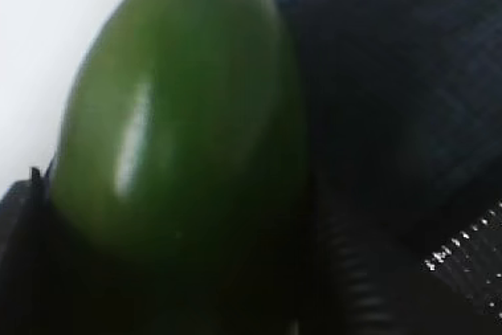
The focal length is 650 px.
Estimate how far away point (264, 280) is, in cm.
9.9
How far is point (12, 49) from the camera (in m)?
0.591
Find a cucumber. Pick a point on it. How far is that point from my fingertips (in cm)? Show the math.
Where the fingertips would meet: at (172, 215), depth: about 12.1 cm
Cucumber: at (178, 179), depth: about 9.2 cm
Ahead = object depth - fingertip depth = 9.2 - 12.1 = -2.9 cm
Right of the fingertips: about 0.1 cm
Down from the fingertips: about -1.1 cm
Total distance = sqrt(ahead^2 + right^2 + down^2) = sqrt((-2.9)^2 + 0.1^2 + (-1.1)^2) = 3.1 cm
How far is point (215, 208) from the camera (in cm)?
9.3
